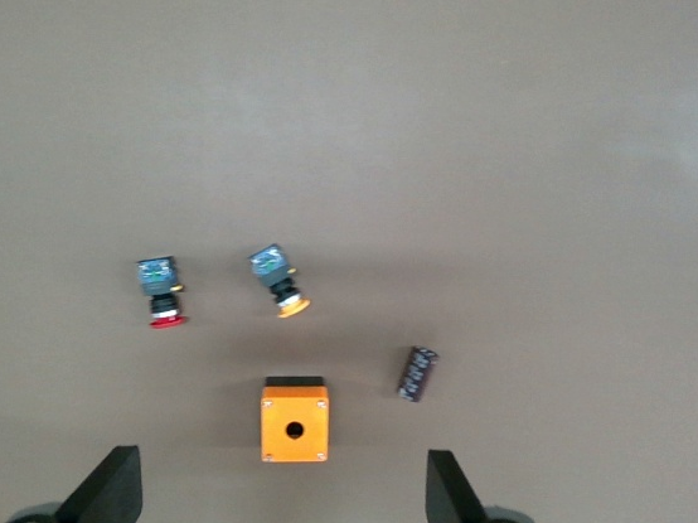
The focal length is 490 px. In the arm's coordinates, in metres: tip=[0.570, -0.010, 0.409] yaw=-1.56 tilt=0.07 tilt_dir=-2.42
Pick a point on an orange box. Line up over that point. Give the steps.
Orange box: at (294, 408)
Going straight down, the gripper lands at: (291, 278)
Offset right in the image ≈ 0.000 m
Offset up in the image ≈ -0.141 m
Image right, in the arm's axes = (cos(yaw), sin(yaw)) = (cos(-1.56), sin(-1.56)) = (0.011, -1.000)
Image up, in the arm's axes = (-sin(yaw), cos(yaw)) = (1.000, 0.011)
Move = offset right × image right + offset up × image up = 0.000 × (0.011, -1.000) + (-0.141) × (1.000, 0.011) = (-0.141, -0.002) m
Goal = tip + move = (0.570, -0.010) + (-0.141, -0.002) = (0.429, -0.012) m
Length of the move = √((-0.141)² + (-0.002)²) = 0.141 m
Lined up before moving (within 0.02 m)? 0.141 ≥ 0.02, so no
